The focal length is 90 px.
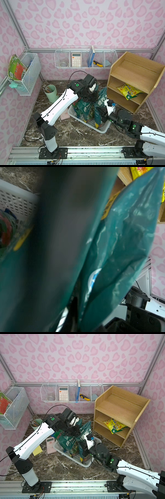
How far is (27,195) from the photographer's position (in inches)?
7.57

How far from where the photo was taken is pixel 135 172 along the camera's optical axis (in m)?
0.21

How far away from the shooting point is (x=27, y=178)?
10.69 inches

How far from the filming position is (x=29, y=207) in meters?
0.22

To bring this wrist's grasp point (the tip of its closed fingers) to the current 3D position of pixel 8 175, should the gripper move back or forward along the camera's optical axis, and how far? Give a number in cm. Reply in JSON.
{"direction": "forward", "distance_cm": 15.7}

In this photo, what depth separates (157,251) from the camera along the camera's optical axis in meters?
0.59

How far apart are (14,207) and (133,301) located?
508 mm

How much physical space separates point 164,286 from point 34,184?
2.943 feet

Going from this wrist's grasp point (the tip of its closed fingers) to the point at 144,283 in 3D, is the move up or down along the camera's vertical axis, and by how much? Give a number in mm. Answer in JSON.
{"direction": "down", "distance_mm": 173}

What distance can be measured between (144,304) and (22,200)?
523mm

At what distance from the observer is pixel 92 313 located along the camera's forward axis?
0.224ft

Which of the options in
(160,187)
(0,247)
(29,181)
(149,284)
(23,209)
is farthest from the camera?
(149,284)

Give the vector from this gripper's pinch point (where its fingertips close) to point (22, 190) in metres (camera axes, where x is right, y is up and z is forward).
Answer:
(-0.122, 0.163, 0.092)

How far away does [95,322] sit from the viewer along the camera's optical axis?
0.209ft

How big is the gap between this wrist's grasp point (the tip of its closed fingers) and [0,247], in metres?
0.18

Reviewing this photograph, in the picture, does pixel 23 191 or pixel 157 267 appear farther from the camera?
pixel 157 267

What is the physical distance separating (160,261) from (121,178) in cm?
61.5

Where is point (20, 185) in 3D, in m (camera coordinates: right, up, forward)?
(-0.179, 0.175, 0.268)

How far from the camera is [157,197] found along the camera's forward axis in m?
0.06

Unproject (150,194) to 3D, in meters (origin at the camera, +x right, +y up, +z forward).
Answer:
(0.046, 0.035, 0.063)

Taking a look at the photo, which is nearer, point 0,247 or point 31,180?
point 0,247

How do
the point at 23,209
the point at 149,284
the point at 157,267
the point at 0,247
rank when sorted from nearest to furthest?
1. the point at 0,247
2. the point at 23,209
3. the point at 157,267
4. the point at 149,284

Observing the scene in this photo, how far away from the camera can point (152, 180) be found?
0.06 m

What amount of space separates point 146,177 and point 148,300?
46.5cm

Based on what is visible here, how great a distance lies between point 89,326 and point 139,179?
0.10 meters

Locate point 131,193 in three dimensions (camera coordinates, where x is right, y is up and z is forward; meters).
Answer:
(0.033, 0.036, 0.063)

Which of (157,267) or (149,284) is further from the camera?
(149,284)
